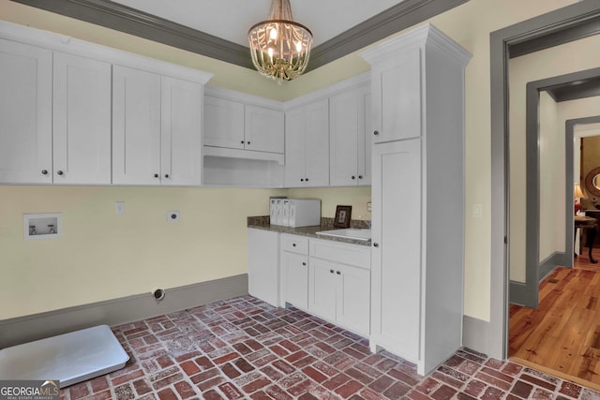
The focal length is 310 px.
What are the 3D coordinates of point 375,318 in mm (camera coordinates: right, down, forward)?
(599, 938, 2463)

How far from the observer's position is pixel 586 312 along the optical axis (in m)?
3.26

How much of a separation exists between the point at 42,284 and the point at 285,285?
2184mm

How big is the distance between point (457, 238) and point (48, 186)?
11.4 feet

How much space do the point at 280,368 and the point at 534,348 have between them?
82.8 inches

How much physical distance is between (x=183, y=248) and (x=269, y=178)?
4.52ft

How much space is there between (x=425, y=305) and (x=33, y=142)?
305 cm

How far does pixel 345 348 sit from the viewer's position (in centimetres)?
258

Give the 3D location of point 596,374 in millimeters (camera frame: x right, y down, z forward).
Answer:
(2085, 1225, 2180)

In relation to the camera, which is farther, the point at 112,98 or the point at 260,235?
the point at 260,235

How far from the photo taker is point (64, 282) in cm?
276

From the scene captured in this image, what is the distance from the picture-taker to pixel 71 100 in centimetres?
240

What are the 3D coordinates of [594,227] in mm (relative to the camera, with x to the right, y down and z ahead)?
(5629, 519, 5922)

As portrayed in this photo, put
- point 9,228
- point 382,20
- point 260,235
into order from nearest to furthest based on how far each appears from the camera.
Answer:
point 9,228
point 382,20
point 260,235

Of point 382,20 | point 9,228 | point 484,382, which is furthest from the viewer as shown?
point 382,20

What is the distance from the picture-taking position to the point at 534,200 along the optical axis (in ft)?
11.6

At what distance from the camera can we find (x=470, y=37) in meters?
2.55

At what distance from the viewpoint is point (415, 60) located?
7.18ft

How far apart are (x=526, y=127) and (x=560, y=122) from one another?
213 centimetres

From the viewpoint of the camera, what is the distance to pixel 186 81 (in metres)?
2.93

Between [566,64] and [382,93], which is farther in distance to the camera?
[566,64]

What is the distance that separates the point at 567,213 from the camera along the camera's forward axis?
5.08 meters

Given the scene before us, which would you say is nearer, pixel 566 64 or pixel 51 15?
pixel 51 15
